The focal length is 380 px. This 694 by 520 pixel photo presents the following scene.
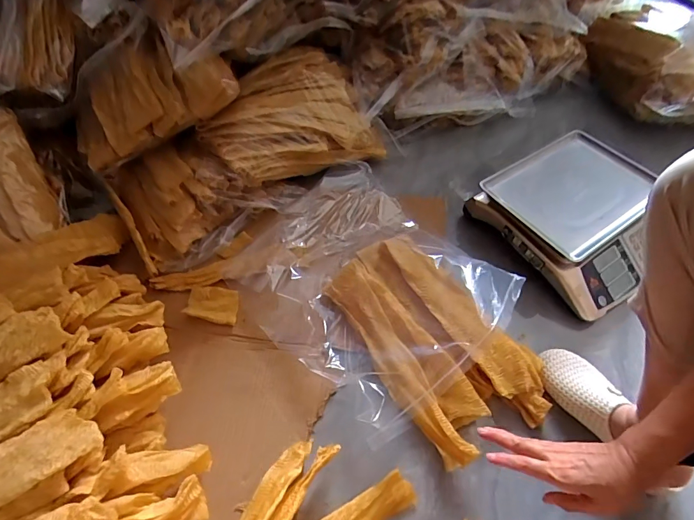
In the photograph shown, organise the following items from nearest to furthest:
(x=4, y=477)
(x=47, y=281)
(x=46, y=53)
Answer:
(x=4, y=477)
(x=47, y=281)
(x=46, y=53)

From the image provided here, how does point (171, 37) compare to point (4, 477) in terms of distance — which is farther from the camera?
point (171, 37)

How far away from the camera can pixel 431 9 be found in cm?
91.9

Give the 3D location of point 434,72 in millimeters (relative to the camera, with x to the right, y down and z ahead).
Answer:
(217, -467, 953)

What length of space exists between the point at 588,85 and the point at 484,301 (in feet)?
2.925

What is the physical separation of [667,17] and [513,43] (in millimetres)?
441

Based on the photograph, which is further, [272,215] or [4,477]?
[272,215]

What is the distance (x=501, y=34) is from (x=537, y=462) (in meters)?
1.025

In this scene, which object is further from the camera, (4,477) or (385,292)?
(385,292)

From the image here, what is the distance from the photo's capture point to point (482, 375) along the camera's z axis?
64.5 cm

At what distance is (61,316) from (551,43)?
129.5 centimetres

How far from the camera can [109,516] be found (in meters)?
0.447

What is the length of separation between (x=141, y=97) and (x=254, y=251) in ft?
1.196

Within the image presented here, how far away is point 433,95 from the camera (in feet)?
3.158

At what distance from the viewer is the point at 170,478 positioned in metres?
0.521

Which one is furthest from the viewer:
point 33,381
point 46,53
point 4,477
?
point 46,53

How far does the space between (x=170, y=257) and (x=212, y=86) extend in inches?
13.42

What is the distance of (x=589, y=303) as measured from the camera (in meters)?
0.702

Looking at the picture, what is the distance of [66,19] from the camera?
758 mm

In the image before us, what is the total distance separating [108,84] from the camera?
0.766 metres

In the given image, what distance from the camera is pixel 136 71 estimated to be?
2.473 feet

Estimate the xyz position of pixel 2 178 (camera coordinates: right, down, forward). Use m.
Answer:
(-0.649, -0.153, 0.721)

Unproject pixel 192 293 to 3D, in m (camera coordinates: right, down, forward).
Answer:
(-0.298, 0.064, 0.736)
